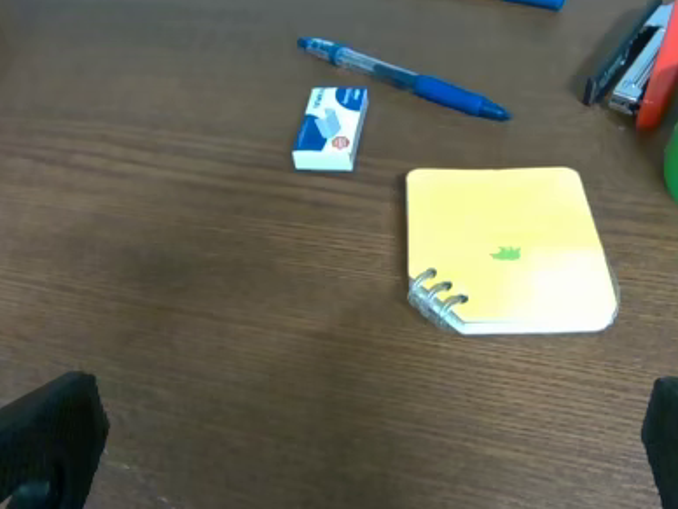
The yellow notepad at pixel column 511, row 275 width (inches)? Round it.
3
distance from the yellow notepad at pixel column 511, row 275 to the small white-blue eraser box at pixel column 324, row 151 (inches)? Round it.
4
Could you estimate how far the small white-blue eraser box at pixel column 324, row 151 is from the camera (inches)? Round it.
11
